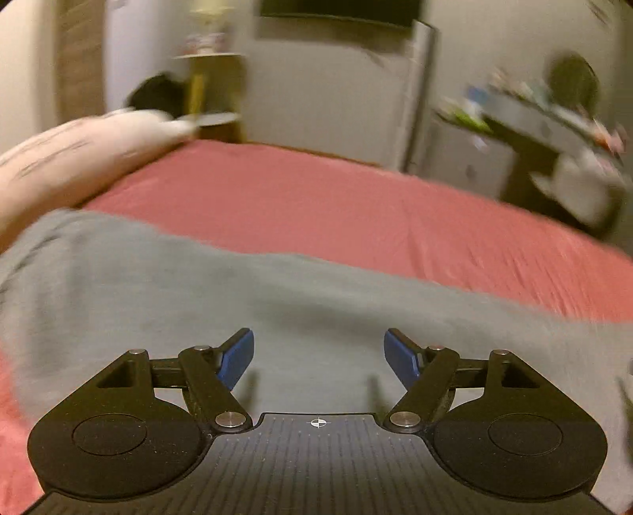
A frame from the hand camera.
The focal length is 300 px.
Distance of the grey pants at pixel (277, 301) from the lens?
The grey pants at pixel (277, 301) is at a depth of 7.6 inches.
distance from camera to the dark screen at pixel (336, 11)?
Relative to the camera, the dark screen at pixel (336, 11) sits at a depth of 49.0 inches.
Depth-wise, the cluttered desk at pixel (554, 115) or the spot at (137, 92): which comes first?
Of the cluttered desk at pixel (554, 115) and the spot at (137, 92), the lower depth value goes to the cluttered desk at pixel (554, 115).
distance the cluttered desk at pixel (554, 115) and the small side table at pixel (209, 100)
Measured in 3D, the distance from the cluttered desk at pixel (554, 115) to the small side table at pixel (209, 100) is 82.7 inches.
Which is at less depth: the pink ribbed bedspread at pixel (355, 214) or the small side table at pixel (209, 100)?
Comparing the pink ribbed bedspread at pixel (355, 214) and the small side table at pixel (209, 100), the smaller distance from the camera belongs to the pink ribbed bedspread.
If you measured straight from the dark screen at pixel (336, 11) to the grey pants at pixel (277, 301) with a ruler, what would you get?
The distance from the dark screen at pixel (336, 11) to the grey pants at pixel (277, 301) is 70.9 inches.
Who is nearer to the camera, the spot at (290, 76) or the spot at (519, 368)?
Looking at the spot at (290, 76) and the spot at (519, 368), the camera sits closer to the spot at (519, 368).
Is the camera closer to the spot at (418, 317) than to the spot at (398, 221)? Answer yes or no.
Yes.
